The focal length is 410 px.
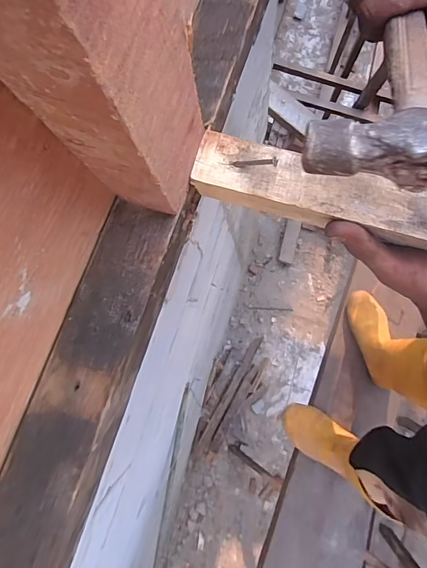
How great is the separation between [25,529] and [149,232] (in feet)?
0.587

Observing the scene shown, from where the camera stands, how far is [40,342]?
287 millimetres

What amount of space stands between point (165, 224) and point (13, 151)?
0.138m

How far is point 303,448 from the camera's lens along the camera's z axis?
1.190m

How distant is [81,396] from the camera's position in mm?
300

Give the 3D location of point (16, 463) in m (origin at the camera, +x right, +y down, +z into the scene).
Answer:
(-0.114, 0.095, 0.305)

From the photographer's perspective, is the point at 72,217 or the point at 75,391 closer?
the point at 72,217

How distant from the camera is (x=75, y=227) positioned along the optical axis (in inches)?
10.27

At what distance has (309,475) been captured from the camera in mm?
1291

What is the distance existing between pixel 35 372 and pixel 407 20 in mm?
338

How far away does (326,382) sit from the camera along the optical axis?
1.275 metres

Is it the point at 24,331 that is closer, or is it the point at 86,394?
the point at 24,331

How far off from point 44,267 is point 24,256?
0.092ft

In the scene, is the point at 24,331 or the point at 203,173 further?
the point at 203,173

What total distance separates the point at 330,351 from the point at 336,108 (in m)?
0.862

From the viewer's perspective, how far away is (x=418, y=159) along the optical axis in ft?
0.603

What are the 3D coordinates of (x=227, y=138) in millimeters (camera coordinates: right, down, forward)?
(11, -111, 289)

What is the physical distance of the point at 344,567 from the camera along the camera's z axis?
4.106ft

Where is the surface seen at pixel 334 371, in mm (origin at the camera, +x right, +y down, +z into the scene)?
(359, 216, 1281)

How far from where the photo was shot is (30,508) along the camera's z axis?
304 millimetres

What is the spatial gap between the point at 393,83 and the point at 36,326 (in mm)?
256
